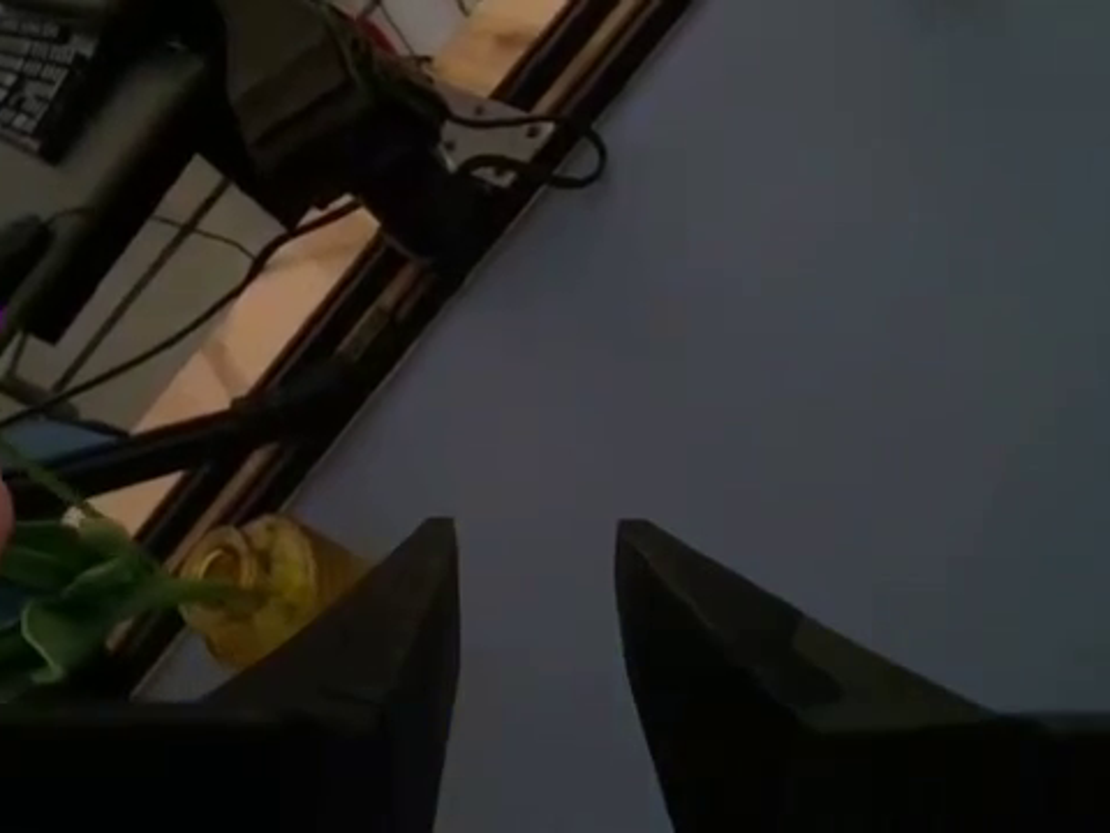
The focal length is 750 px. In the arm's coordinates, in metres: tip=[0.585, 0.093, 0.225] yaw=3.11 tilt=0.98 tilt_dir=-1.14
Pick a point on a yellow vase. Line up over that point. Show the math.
Yellow vase: pixel (255, 568)
Spot straight below the gripper: (836, 703)
Gap right in the picture ≈ -0.213 m
Gap up in the picture ≈ 0.060 m
Picture right, in the arm's axes = (cos(yaw), sin(yaw)) = (cos(3.11), sin(3.11)) = (-1.000, 0.032)
Picture up, in the arm's axes = (-sin(yaw), cos(yaw)) = (-0.032, -1.000)
Move = gap right × picture right + gap up × picture up = -0.213 × (-1.000, 0.032) + 0.060 × (-0.032, -1.000) = (0.211, -0.067) m
Goal = tip + move = (0.585, 0.093) + (0.211, -0.067) = (0.796, 0.026) m
Distance to move = √(0.211² + (-0.067)²) = 0.221 m
Lined up to begin with (within 0.02 m)? 0.221 ≥ 0.02, so no
